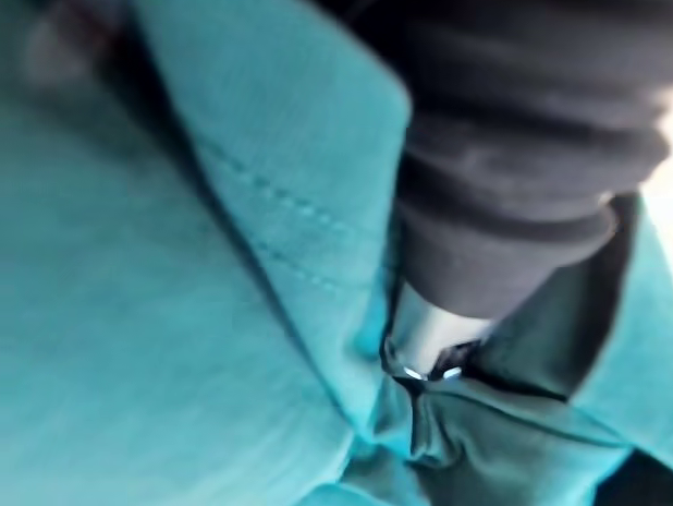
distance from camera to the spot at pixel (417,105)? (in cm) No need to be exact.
approximately 6 centimetres
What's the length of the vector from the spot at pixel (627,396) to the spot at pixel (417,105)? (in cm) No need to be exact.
approximately 9 centimetres
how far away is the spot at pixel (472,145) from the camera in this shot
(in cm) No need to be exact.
approximately 6 centimetres
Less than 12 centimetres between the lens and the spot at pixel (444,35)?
yes
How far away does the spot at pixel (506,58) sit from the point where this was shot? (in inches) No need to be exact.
approximately 3 inches
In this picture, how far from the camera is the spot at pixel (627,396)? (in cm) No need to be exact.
approximately 8 centimetres
